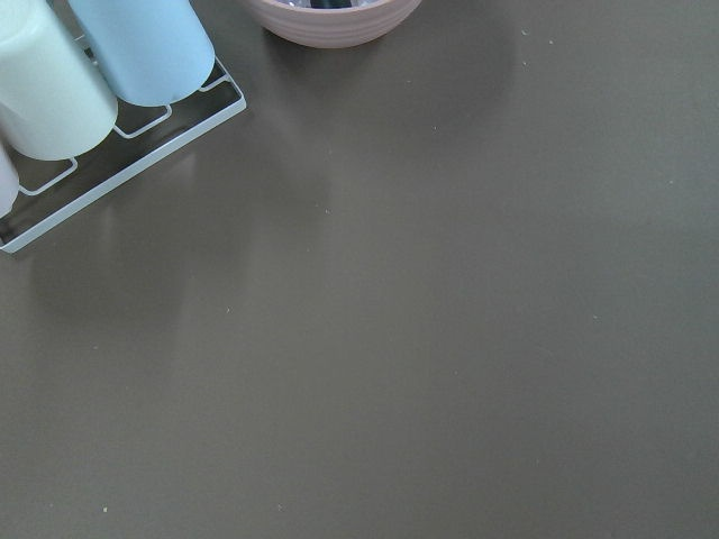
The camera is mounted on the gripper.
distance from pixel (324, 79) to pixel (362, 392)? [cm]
about 26.6 cm
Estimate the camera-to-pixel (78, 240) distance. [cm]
about 41.5 cm
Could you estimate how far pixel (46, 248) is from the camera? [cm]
about 41.3 cm
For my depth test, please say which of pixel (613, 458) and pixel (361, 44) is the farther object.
pixel (361, 44)
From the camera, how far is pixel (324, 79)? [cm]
about 45.2 cm
